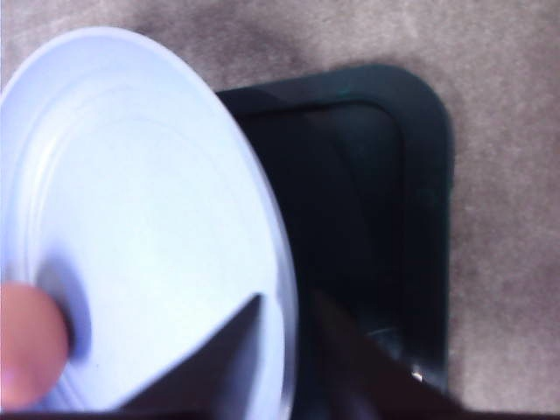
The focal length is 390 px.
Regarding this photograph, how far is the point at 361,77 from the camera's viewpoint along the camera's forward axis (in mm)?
118

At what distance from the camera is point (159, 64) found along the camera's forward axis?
0.124 m

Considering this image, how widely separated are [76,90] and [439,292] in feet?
0.495

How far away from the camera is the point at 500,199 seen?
11.0 cm

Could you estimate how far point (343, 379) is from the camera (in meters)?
0.095

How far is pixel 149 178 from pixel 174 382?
100mm

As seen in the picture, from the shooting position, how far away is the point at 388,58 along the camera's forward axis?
0.123 metres

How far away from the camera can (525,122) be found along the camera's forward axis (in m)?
0.107

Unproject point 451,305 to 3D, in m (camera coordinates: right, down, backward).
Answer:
(0.049, 0.029, -0.118)

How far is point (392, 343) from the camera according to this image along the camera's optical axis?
12.2cm

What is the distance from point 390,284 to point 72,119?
0.471 feet

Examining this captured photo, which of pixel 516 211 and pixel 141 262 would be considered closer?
pixel 516 211

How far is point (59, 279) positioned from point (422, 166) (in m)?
0.178

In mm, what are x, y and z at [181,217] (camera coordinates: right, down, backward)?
(-40, 3, -150)

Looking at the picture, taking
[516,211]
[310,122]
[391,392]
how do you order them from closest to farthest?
[391,392] → [516,211] → [310,122]

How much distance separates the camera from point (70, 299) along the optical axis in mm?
193

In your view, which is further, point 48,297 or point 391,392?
point 48,297

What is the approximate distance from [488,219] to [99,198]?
0.500 ft

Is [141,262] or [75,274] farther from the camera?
[75,274]

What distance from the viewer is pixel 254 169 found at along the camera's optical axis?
10.8 centimetres

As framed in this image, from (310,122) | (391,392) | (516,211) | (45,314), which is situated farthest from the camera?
(45,314)

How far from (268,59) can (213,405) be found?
113 millimetres

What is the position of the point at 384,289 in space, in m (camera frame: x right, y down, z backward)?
(0.030, 0.025, -0.123)
